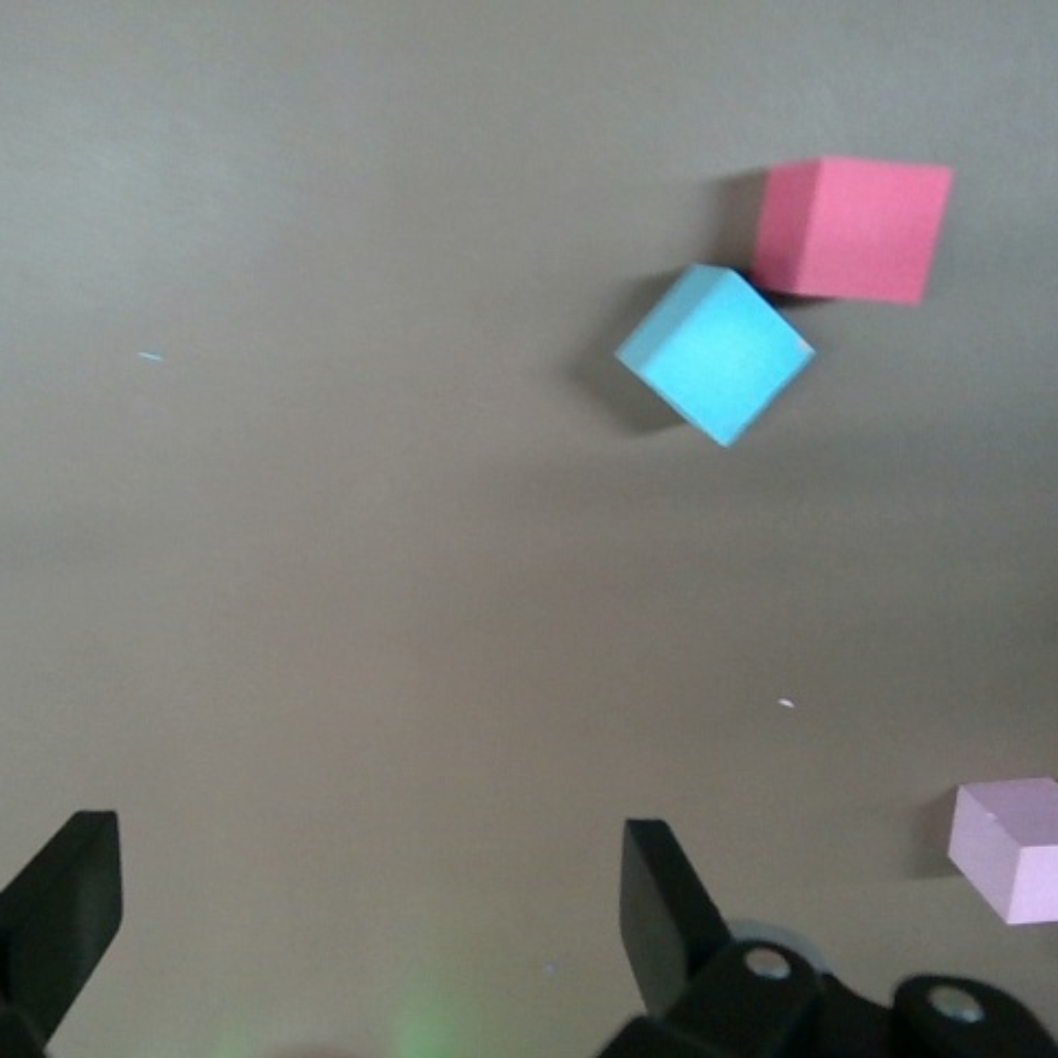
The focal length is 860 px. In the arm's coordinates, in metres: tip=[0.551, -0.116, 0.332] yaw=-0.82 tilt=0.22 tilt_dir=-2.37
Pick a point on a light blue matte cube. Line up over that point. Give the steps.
Light blue matte cube: pixel (715, 351)
Going straight down, the gripper lands at: (403, 468)
Offset right in the picture ≈ 0.151 m
Offset up in the picture ≈ 0.068 m
Picture right, in the arm's axes = (cos(yaw), sin(yaw)) = (cos(-0.82), sin(-0.82)) = (0.682, -0.731)
Picture up, in the arm's axes = (-sin(yaw), cos(yaw)) = (0.731, 0.682)
Move = offset right × picture right + offset up × picture up = 0.151 × (0.682, -0.731) + 0.068 × (0.731, 0.682) = (0.153, -0.064) m
Goal = tip + move = (0.551, -0.116) + (0.153, -0.064) = (0.704, -0.180) m
Length of the move = √(0.153² + (-0.064)²) = 0.166 m
Lined up already (within 0.02 m)? 0.166 ≥ 0.02, so no
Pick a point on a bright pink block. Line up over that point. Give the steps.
Bright pink block: pixel (847, 230)
Going straight down, the gripper lands at: (403, 468)
Offset right in the picture ≈ 0.207 m
Offset up in the picture ≈ 0.122 m
Picture right, in the arm's axes = (cos(yaw), sin(yaw)) = (cos(-0.82), sin(-0.82)) = (0.682, -0.731)
Picture up, in the arm's axes = (-sin(yaw), cos(yaw)) = (0.731, 0.682)
Move = offset right × picture right + offset up × picture up = 0.207 × (0.682, -0.731) + 0.122 × (0.731, 0.682) = (0.230, -0.068) m
Goal = tip + move = (0.551, -0.116) + (0.230, -0.068) = (0.781, -0.184) m
Length of the move = √(0.230² + (-0.068)²) = 0.240 m
Lined up already (within 0.02 m)? 0.240 ≥ 0.02, so no
